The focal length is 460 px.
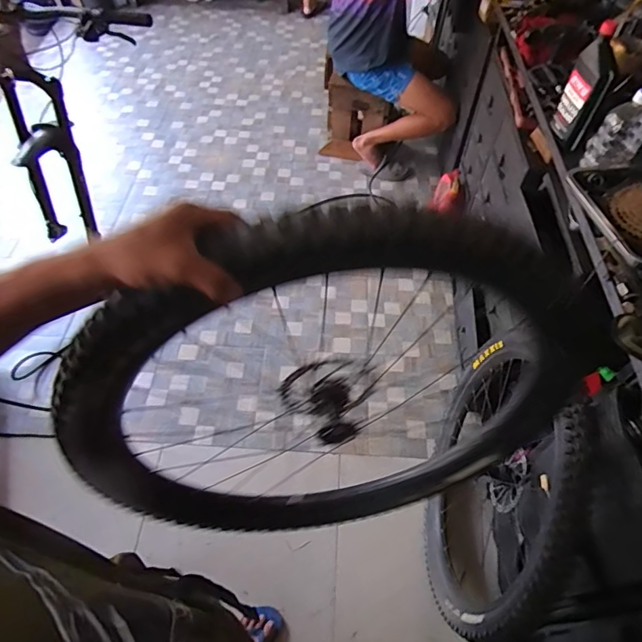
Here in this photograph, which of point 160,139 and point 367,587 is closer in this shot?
point 367,587

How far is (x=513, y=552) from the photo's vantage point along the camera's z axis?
1.195m

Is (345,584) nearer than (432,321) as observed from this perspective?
Yes

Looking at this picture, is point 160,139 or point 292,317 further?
point 160,139

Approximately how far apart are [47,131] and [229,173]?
3.607 ft

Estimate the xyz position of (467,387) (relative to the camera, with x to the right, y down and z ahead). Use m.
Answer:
(0.454, 0.207, 1.437)

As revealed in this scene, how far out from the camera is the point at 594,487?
2.756ft

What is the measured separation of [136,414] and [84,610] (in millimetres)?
1531

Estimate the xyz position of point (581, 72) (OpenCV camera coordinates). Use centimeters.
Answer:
(58.5, -55.9, 104.2)

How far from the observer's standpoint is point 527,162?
1.287 m

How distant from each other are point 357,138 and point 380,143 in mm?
117

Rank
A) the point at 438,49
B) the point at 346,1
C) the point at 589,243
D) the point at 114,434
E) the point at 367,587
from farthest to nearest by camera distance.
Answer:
the point at 438,49
the point at 346,1
the point at 367,587
the point at 589,243
the point at 114,434

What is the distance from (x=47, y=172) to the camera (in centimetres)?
147.8

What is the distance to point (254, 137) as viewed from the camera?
253.8 centimetres

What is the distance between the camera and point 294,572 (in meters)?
1.353

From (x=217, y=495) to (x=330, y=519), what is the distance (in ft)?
0.781

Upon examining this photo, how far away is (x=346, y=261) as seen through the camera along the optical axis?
44.5cm

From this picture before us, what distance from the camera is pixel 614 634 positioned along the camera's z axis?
83.2 cm

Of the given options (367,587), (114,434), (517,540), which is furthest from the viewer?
(367,587)

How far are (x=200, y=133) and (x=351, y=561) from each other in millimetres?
2209

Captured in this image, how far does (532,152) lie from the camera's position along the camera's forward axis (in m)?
1.313

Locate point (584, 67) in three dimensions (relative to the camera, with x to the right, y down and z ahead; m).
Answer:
(0.586, -0.565, 1.033)

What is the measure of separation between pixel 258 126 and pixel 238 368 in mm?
1539
